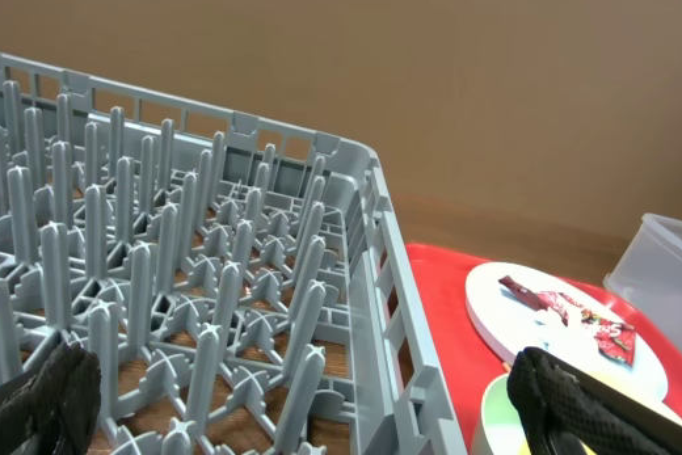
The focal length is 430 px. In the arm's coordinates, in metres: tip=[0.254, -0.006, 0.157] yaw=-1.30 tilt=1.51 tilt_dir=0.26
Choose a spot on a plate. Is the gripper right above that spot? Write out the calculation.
Plate: at (500, 315)
Spot straight below the gripper: below the picture
Gap right in the picture ≈ 0.236 m
Gap up in the picture ≈ 0.254 m
Picture right, in the arm's axes = (cos(yaw), sin(yaw)) = (cos(-1.30), sin(-1.30)) = (0.267, -0.964)
Picture up, in the arm's axes = (-sin(yaw), cos(yaw)) = (0.964, 0.267)
Move = gap right * picture right + gap up * picture up = 0.236 * (0.267, -0.964) + 0.254 * (0.964, 0.267) = (0.308, -0.160) m
New position = tip + move = (0.254, -0.006) + (0.308, -0.160) = (0.562, -0.166) m
Length of the move = sqrt(0.308^2 + (-0.160)^2) = 0.347 m
Lined up (within 0.02 m)? 0.347 >= 0.02, so no
